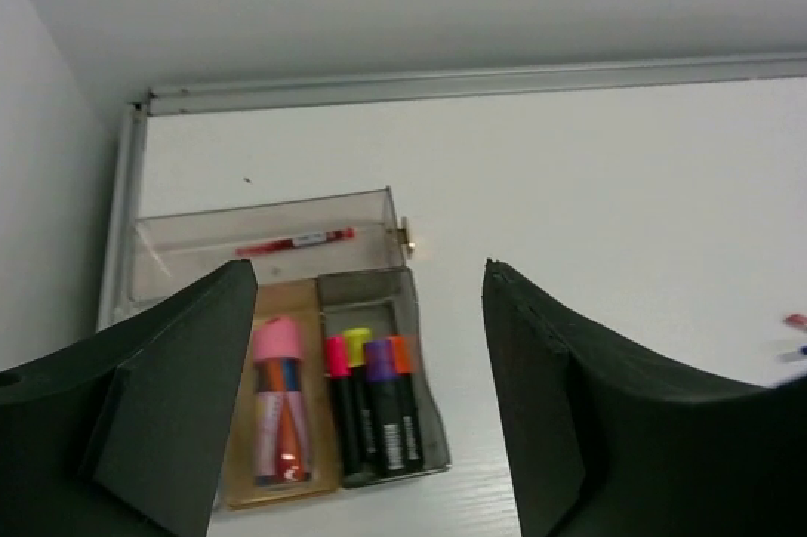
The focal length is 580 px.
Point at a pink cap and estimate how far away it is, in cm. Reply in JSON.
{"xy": [276, 340], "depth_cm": 46.6}
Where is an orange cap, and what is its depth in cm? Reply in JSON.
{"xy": [402, 352], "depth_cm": 48.4}
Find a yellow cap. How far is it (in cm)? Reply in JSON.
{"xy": [356, 338], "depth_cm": 49.4}
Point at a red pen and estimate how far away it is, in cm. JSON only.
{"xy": [326, 237], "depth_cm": 55.6}
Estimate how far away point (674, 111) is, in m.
0.674
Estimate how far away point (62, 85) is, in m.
0.647
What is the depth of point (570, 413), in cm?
8.0
